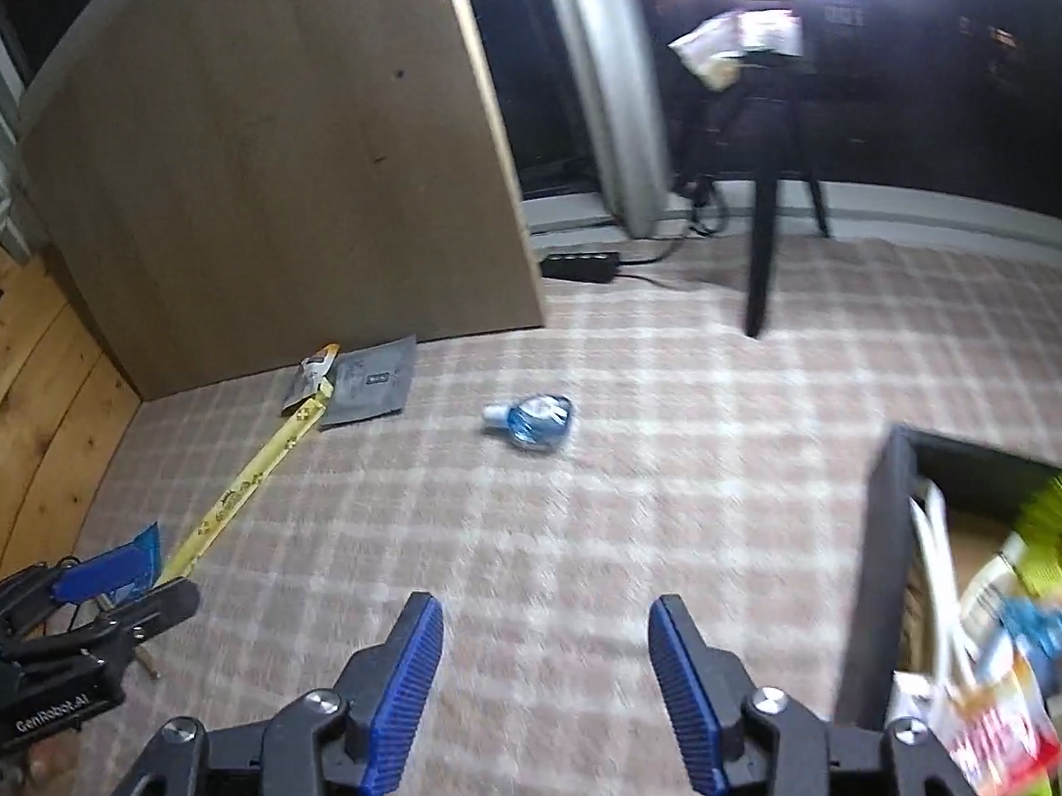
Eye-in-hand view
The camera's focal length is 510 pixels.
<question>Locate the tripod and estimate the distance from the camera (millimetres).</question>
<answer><760, 253>, 272 millimetres</answer>
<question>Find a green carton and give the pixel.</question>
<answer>green carton not visible</answer>
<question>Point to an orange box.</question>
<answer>not in the image</answer>
